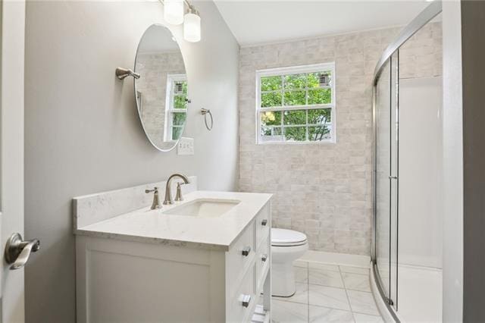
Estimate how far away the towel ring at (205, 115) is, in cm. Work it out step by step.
Endpoints: (202, 107), (210, 130)
Real size ≈ 19.3 cm
Apparent size = √((210 - 202)² + (130 - 107)²) = 24 px
Focal length ≈ 240 px
Depth = focal length · real size / apparent size = 240 · 19.3 / 24 = 193.0 cm
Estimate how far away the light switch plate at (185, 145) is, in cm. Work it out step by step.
Endpoints: (185, 136), (185, 155)
Real size ≈ 12.6 cm
Apparent size = 155 - 136 = 19 px
Depth = focal length · real size / apparent size = 240 · 12.6 / 19 = 159.2 cm
